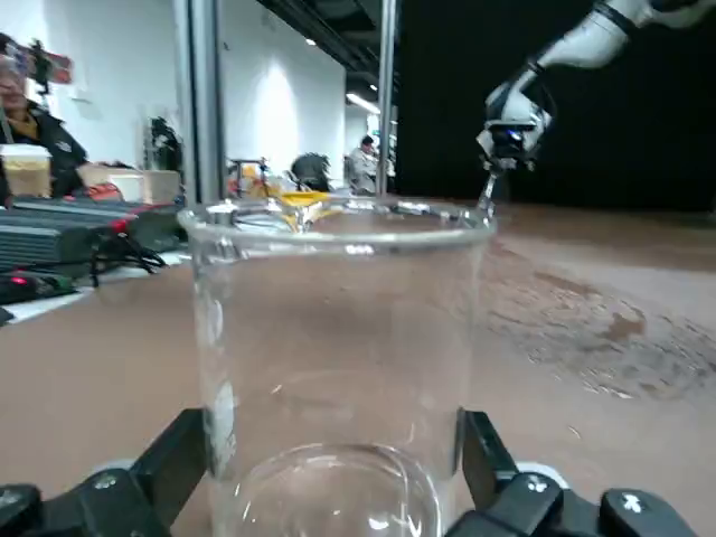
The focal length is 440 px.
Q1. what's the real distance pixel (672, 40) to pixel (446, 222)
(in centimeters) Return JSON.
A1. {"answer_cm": 156.1}

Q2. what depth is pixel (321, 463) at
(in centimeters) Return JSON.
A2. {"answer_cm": 17.1}

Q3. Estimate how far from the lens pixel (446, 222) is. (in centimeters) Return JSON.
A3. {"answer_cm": 29.5}

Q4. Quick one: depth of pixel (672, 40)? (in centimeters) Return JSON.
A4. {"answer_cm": 134.7}

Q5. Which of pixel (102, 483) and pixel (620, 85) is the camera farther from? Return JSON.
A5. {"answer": "pixel (620, 85)"}

